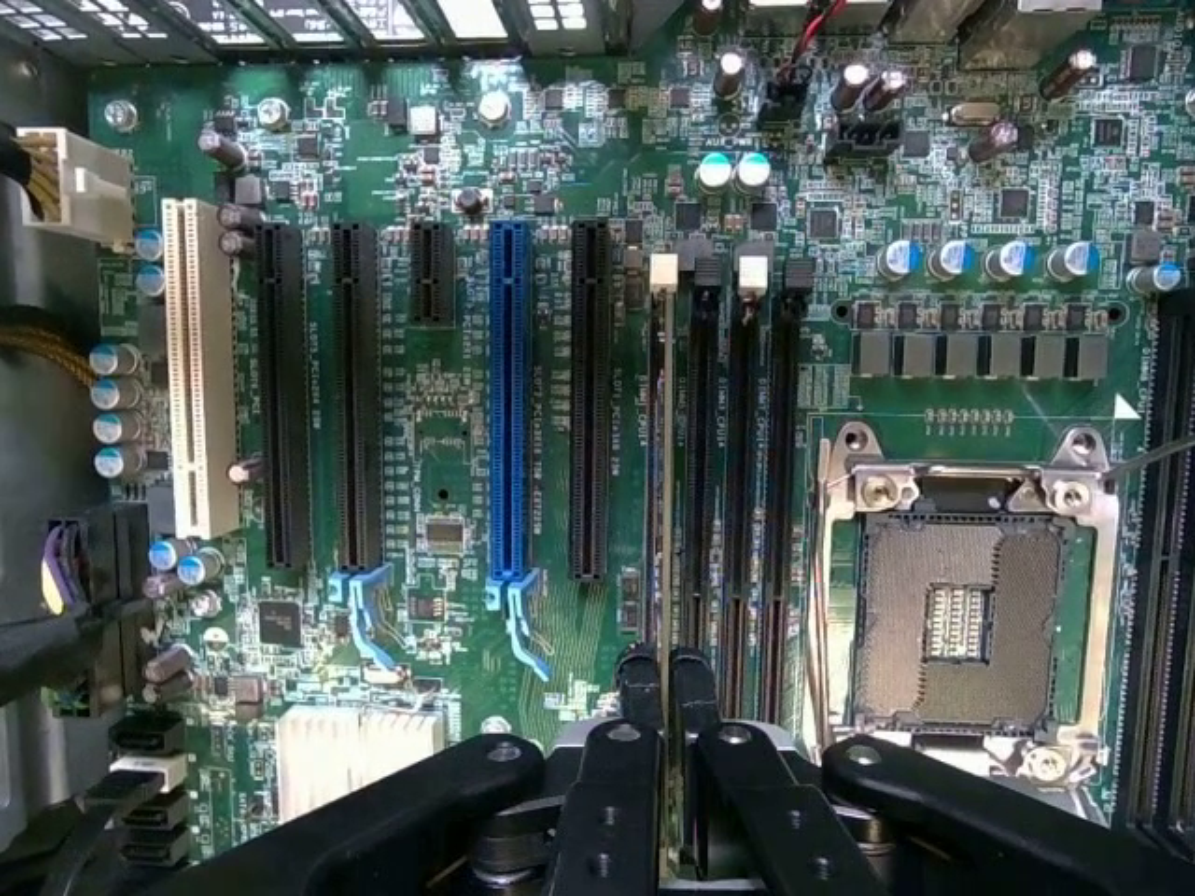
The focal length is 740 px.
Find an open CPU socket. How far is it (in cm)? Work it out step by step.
Location: (962, 598)
Endpoints: (811, 596), (1109, 612)
Span in pixels = sqrt((1109 - 811)^2 + (612 - 596)^2) = 298 px
Physical span: about 7.6 cm
Depth = focal length * physical span / span in pixels = 740 * 7.6 / 298 = 18.9 cm
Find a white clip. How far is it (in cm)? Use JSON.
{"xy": [663, 271], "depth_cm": 17.0}
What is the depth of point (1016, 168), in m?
0.178
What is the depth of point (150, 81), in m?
0.192
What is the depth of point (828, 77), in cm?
17.9
